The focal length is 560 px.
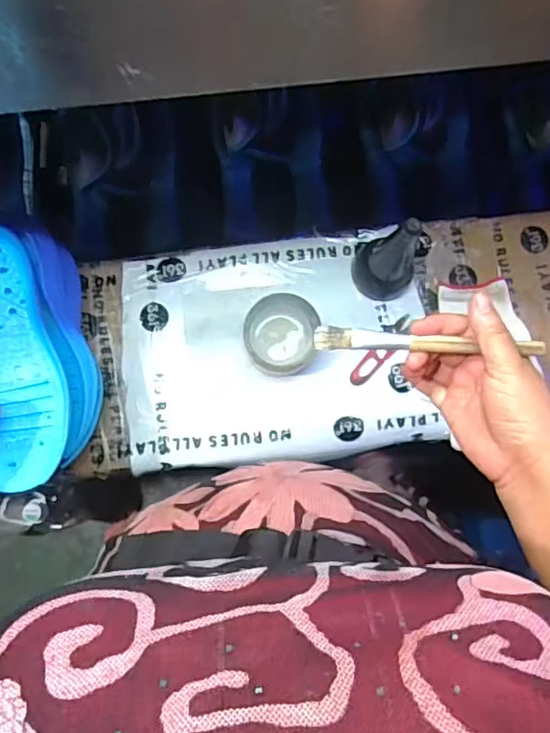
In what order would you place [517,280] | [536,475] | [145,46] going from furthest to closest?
1. [517,280]
2. [145,46]
3. [536,475]

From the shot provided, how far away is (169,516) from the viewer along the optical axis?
38.5 centimetres

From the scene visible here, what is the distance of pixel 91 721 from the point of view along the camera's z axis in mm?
182

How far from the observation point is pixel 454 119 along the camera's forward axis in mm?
735

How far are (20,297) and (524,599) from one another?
0.470 m

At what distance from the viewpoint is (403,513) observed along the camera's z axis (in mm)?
387

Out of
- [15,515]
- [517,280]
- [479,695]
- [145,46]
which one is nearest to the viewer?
[479,695]

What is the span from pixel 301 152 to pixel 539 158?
31.1 cm

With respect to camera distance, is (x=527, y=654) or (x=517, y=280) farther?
(x=517, y=280)

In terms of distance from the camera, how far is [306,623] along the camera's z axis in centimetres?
22.0

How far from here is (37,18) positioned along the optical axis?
20.95 inches

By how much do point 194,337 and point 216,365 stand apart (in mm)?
41

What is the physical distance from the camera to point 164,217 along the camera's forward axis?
0.744m

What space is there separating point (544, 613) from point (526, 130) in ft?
2.215

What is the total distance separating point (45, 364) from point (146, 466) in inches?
6.61

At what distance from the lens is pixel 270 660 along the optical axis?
0.667ft

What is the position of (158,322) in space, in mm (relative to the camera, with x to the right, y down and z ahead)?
(-134, -50, 647)

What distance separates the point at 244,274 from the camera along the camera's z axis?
656 mm

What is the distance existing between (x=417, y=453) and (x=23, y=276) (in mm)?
467

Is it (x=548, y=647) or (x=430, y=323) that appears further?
(x=430, y=323)

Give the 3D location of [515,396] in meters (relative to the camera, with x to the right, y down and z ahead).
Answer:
(0.154, 0.019, 0.362)

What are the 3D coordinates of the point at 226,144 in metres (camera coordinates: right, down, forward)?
(-0.061, -0.278, 0.708)
